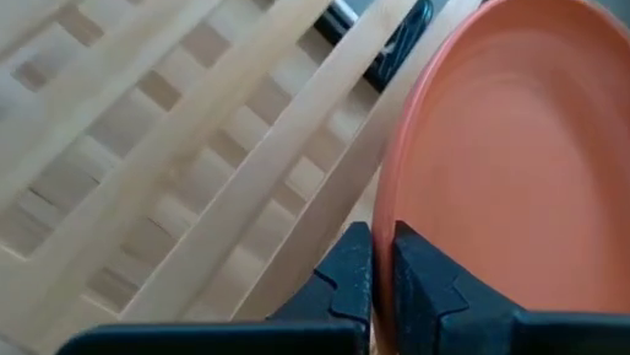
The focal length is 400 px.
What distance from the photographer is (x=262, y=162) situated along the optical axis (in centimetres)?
13.6

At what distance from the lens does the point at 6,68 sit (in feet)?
0.830

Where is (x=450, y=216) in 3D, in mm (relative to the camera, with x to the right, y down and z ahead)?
(47, 14, 136)

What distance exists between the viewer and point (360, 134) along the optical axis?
0.153 metres

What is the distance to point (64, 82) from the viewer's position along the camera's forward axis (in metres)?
0.114

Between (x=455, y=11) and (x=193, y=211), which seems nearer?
(x=455, y=11)

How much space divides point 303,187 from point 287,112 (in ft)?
0.630

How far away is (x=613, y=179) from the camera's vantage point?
0.585 ft

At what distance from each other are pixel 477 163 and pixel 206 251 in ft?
0.326

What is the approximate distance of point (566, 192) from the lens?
6.58 inches

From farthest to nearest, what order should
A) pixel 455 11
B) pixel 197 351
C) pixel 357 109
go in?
1. pixel 357 109
2. pixel 455 11
3. pixel 197 351

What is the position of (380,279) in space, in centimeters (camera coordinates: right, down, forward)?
(1.5, 2.3, 9.1)

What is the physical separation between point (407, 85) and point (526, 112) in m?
0.050

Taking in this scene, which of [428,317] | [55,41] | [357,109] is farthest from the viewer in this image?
[357,109]

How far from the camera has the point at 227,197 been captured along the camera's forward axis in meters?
0.130

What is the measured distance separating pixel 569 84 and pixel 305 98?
0.381 ft

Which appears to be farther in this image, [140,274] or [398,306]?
[140,274]

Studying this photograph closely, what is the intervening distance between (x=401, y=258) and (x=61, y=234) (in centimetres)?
9.0

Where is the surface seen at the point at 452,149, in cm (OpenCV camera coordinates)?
(4.9, -1.0, 13.9)

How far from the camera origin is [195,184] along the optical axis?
0.961 feet

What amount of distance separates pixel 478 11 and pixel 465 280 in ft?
0.318

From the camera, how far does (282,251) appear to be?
135 millimetres

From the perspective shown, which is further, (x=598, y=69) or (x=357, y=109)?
(x=357, y=109)
